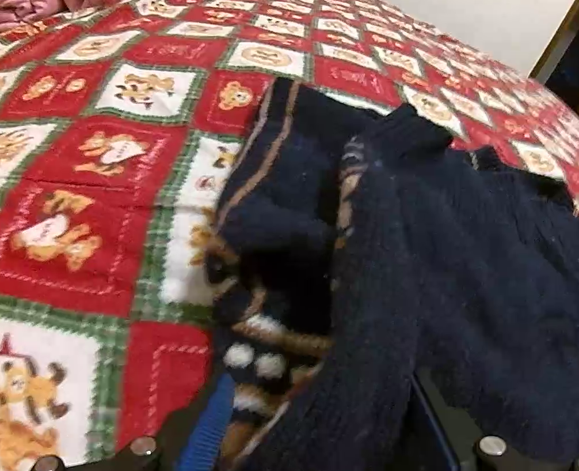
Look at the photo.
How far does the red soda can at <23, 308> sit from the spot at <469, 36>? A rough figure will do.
This image doesn't seem to have a red soda can in it.
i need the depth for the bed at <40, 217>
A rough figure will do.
about 0.15 m
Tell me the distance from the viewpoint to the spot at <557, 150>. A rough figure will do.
about 0.47 m
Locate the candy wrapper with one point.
I can't answer that: there isn't a candy wrapper in the photo.
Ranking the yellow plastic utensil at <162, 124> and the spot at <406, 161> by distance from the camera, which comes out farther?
I don't see the yellow plastic utensil anywhere in the frame.
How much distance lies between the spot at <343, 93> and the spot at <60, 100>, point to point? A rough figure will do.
about 0.25 m
